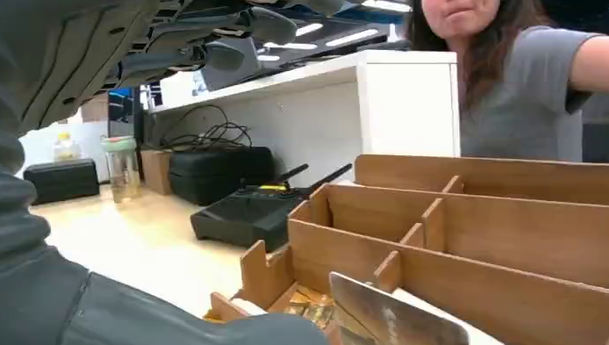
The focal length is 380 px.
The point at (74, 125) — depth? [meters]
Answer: 0.919m
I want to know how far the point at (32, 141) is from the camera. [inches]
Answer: 34.1in
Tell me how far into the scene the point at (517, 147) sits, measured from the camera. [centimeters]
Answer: 60.1cm
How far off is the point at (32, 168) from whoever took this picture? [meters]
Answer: 0.780m
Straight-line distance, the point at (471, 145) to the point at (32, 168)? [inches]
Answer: 34.4in
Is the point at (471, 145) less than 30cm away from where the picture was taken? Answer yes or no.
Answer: no
